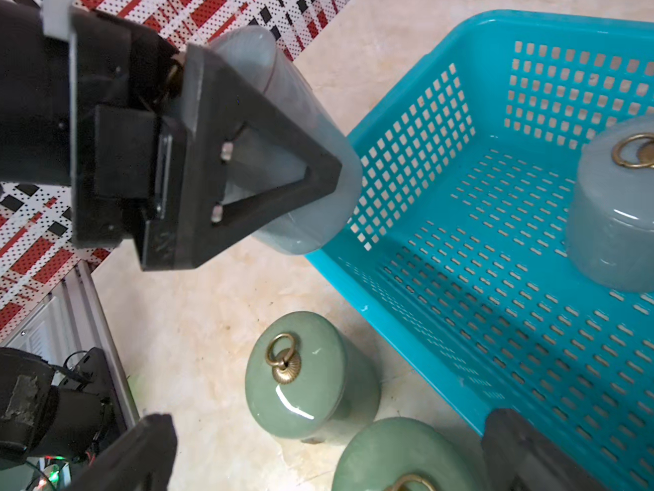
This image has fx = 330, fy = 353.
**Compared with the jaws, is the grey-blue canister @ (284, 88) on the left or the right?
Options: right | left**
left

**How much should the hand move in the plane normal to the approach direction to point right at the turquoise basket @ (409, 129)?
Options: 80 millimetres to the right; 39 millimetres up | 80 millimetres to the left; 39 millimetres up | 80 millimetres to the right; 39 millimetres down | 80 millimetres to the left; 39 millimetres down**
80 millimetres to the right; 39 millimetres up

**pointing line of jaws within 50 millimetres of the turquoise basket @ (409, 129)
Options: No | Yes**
No

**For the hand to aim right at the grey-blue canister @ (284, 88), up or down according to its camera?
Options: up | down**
up

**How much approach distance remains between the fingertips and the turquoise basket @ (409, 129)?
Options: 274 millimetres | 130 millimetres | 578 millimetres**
274 millimetres

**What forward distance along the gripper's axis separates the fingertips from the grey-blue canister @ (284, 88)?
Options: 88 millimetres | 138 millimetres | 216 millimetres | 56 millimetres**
88 millimetres

